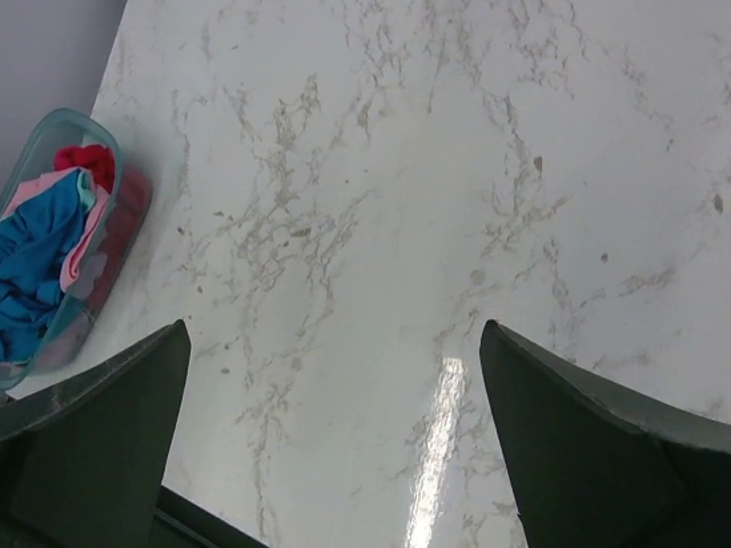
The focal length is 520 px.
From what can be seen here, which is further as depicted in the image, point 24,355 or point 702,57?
point 24,355

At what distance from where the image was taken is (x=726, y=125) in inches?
14.88

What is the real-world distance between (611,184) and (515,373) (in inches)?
13.18

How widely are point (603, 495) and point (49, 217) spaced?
69.2 centimetres

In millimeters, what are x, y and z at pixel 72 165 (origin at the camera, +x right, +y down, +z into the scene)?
(-385, -143, 659)

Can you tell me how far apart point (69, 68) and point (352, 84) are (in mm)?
543

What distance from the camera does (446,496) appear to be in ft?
1.36

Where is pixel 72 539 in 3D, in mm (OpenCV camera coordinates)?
(-48, 44, 84)

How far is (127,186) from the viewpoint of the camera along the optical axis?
64.5 centimetres

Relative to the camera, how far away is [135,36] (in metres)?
0.78

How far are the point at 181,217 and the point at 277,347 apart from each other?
0.23 meters

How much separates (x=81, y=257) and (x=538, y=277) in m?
0.50

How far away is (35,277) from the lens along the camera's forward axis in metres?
0.59

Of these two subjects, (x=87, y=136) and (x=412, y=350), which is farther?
(x=87, y=136)

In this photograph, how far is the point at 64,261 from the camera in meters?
0.60

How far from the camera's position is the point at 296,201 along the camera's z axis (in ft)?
1.81

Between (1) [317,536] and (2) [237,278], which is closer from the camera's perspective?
(1) [317,536]

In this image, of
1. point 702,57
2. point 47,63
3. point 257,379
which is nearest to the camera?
point 702,57

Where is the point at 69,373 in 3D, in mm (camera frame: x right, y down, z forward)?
(-399, 134, 682)

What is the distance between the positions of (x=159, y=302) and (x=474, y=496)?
423 millimetres

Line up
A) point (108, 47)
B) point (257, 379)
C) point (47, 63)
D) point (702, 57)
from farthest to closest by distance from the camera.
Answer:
point (108, 47) > point (47, 63) > point (257, 379) > point (702, 57)

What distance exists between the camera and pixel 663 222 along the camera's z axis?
0.38 meters

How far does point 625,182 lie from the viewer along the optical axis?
401mm
